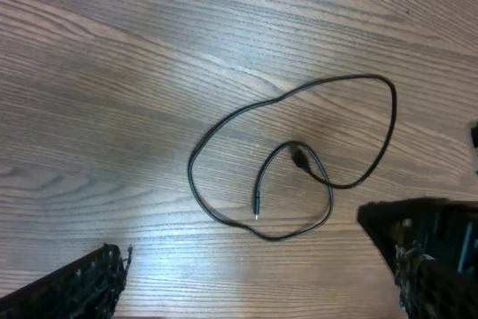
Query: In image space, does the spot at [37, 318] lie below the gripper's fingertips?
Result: yes
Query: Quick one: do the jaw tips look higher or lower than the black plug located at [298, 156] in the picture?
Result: lower
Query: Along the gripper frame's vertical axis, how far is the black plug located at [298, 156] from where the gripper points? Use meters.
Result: down: 0.089 m
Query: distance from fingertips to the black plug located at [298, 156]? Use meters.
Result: 0.286 m
